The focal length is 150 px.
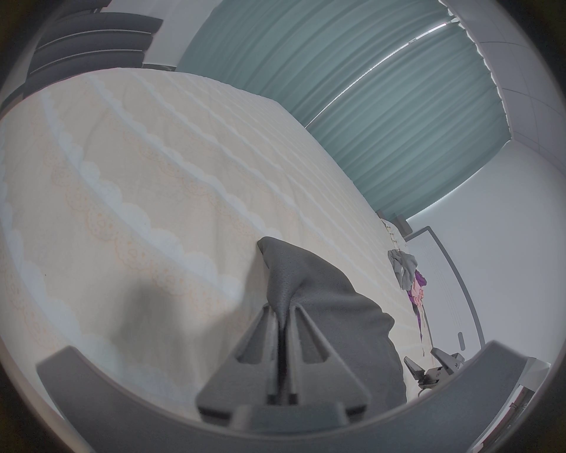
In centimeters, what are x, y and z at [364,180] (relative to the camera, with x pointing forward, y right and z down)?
(152.1, 90.4, -51.4)

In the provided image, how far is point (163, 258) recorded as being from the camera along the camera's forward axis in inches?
3.01

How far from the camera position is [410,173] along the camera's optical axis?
4.314 ft

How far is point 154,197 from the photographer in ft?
0.292

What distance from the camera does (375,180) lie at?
4.877 ft

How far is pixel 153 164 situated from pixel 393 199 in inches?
82.02

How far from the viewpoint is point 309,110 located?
121.1 cm

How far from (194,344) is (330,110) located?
1.666 metres

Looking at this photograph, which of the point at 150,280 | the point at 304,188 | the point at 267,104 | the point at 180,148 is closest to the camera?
the point at 150,280

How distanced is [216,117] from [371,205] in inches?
75.26

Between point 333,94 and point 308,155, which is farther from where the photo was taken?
point 333,94

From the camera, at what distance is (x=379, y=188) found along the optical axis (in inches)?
60.29

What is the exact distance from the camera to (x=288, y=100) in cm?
118.6

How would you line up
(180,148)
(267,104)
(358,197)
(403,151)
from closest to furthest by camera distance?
(180,148) → (267,104) → (358,197) → (403,151)

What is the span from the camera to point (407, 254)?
2.076 ft

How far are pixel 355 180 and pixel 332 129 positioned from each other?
60.7 centimetres

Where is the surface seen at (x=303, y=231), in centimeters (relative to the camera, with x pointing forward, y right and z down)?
(21.1, 3.0, 0.6)

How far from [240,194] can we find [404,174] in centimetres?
190.2

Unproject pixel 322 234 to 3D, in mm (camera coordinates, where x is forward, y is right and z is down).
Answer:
(250, 67, 14)

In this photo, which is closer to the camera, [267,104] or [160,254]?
[160,254]

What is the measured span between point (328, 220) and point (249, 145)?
205 millimetres

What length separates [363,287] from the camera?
27.2 cm

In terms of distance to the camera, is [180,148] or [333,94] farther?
[333,94]
